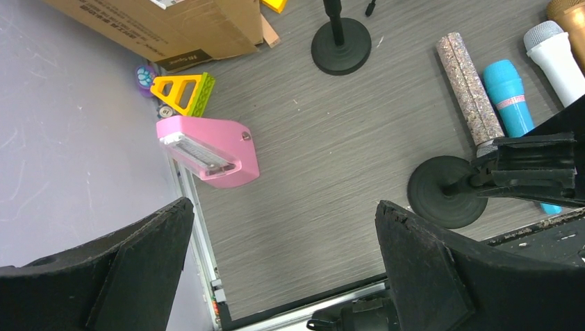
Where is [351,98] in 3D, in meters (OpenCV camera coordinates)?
(0.106, -0.120, 0.537)

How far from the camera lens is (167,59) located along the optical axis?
1.939ft

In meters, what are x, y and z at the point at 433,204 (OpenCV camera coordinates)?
(0.217, 0.060, 0.460)

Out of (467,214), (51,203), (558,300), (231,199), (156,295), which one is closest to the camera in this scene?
(558,300)

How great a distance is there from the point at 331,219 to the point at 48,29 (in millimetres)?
557

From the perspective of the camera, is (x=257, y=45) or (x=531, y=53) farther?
(x=257, y=45)

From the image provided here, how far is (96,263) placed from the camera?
73 mm

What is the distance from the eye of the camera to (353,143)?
524 mm

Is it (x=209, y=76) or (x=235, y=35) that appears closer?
(x=235, y=35)

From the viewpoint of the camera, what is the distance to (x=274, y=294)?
1.698ft

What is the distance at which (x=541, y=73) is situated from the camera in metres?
0.468

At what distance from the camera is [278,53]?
588 millimetres

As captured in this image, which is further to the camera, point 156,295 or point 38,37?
point 38,37

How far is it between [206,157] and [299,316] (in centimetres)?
30.4

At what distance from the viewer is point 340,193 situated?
516 millimetres

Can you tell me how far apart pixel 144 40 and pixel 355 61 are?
37.1 centimetres

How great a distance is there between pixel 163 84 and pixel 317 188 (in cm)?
39.3

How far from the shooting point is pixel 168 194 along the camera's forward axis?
607 mm

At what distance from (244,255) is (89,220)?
0.818ft

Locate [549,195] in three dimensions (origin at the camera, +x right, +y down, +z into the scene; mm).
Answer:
(201, 23, 233)

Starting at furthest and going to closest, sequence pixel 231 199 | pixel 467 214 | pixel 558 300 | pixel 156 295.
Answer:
1. pixel 231 199
2. pixel 467 214
3. pixel 156 295
4. pixel 558 300

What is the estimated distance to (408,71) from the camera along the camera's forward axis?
520 millimetres

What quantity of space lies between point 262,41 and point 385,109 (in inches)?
10.58
